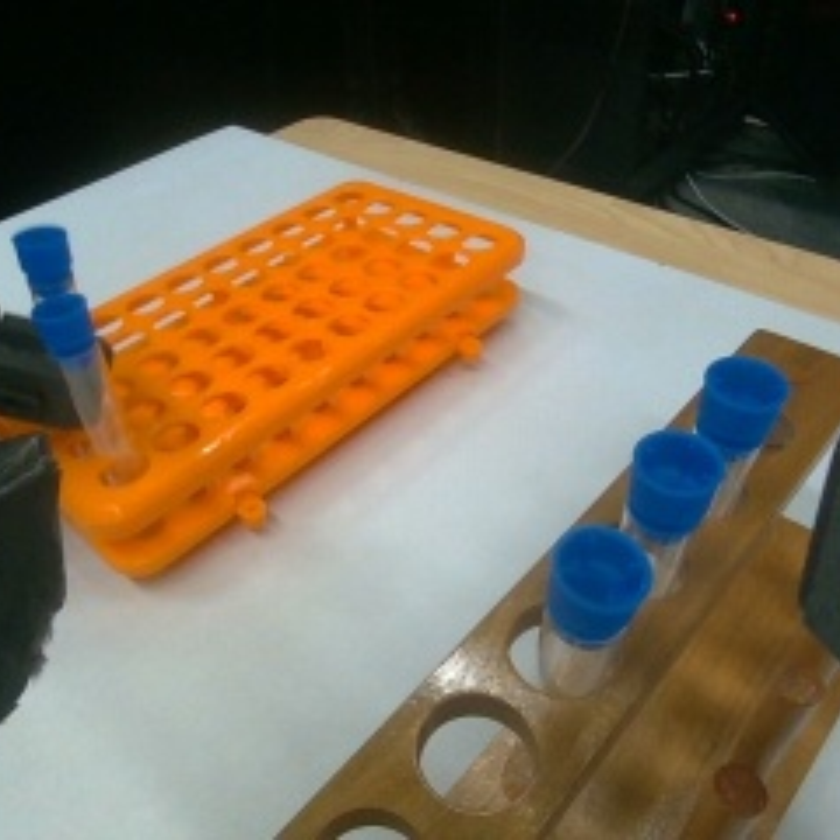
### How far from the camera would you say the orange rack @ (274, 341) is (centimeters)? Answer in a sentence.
The range from the camera to the orange rack @ (274, 341) is 33.1 cm.

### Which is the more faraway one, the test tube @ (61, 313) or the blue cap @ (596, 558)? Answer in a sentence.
Of the test tube @ (61, 313) and the blue cap @ (596, 558), the one sitting further away is the test tube.

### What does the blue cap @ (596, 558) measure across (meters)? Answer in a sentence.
A gripper closing on the blue cap @ (596, 558) needs an opening of about 0.015 m.

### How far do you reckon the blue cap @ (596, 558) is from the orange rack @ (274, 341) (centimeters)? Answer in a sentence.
Taking depth into account, the blue cap @ (596, 558) and the orange rack @ (274, 341) are 22.2 cm apart.

